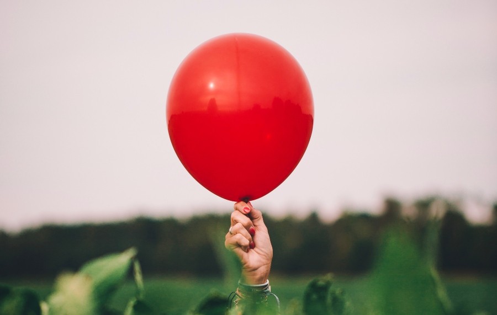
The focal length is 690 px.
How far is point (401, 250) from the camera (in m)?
0.699
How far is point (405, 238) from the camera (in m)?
0.699
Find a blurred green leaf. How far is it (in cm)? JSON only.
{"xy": [107, 273], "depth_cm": 86.5}
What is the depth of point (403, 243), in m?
0.698
